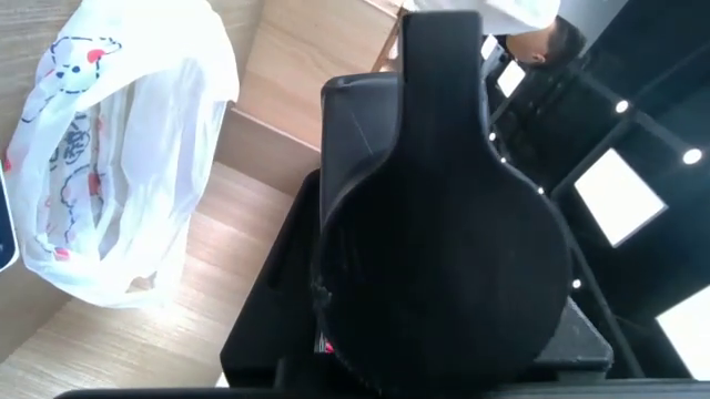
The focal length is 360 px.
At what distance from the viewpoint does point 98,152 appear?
0.405 meters

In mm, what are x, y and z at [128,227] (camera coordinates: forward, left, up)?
(492, 309, -43)

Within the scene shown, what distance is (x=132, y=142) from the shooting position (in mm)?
442

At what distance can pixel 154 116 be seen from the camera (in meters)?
0.441

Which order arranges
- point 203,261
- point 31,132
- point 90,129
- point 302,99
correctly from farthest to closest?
point 302,99 > point 203,261 > point 90,129 > point 31,132

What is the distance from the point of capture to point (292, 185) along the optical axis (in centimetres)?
86.7

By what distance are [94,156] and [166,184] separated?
9.4 cm

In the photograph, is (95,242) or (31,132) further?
(95,242)

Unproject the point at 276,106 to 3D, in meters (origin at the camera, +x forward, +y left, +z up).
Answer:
(0.797, 0.171, 0.197)

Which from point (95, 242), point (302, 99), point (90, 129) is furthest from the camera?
point (302, 99)

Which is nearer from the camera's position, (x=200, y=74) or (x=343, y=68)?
(x=200, y=74)

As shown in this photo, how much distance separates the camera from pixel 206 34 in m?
0.321

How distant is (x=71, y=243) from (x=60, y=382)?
0.169 metres

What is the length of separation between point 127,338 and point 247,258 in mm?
238

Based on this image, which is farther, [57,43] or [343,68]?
[343,68]

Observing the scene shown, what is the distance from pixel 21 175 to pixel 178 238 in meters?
0.226

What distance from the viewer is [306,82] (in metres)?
0.767

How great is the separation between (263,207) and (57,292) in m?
0.408

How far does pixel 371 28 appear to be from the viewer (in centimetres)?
70.2

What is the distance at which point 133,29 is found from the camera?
0.295 m

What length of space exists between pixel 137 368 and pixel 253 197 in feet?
1.371

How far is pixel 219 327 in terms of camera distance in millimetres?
570

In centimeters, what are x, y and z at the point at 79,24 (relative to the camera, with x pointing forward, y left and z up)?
(27.6, 21.1, 13.1)
